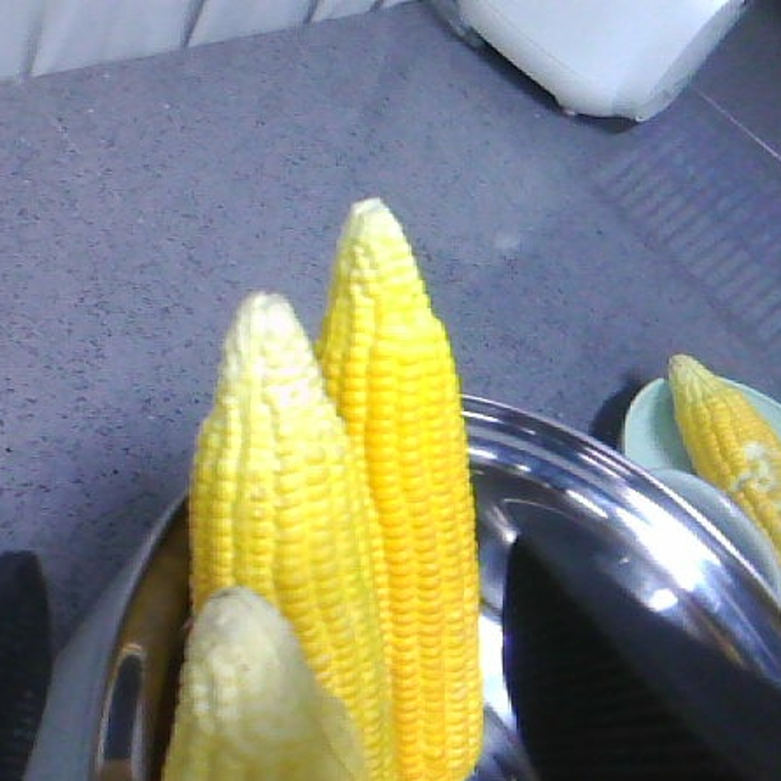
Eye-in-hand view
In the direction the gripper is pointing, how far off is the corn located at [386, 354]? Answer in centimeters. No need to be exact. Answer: Approx. 10 cm.
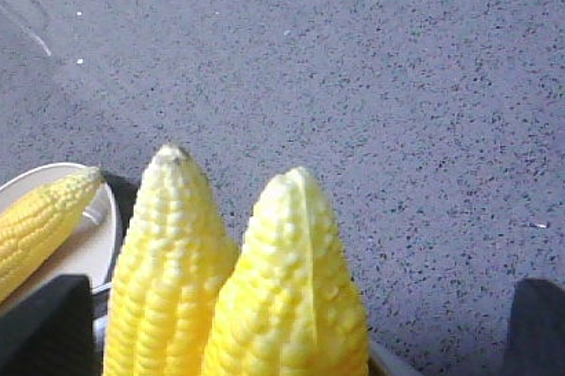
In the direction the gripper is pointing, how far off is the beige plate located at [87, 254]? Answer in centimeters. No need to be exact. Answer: Approx. 31 cm.
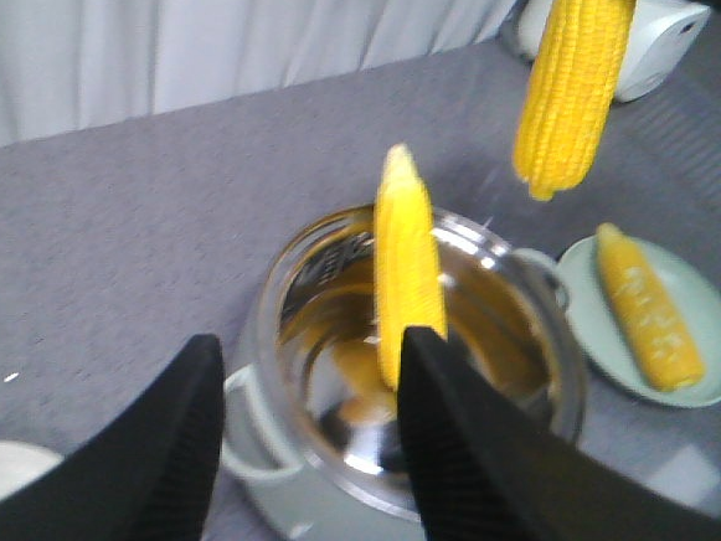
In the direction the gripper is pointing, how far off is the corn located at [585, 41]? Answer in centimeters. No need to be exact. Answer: Approx. 26 cm.
